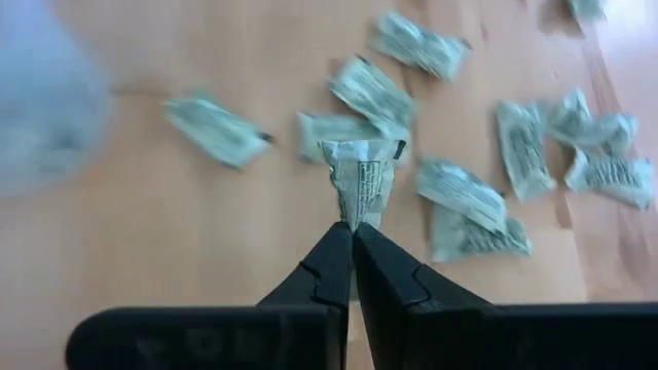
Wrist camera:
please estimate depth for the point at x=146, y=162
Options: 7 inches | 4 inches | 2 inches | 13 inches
7 inches

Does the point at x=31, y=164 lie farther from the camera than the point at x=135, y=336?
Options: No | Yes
Yes

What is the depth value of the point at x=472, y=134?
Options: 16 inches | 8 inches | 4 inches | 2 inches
8 inches

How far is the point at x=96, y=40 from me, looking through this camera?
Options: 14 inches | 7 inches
7 inches

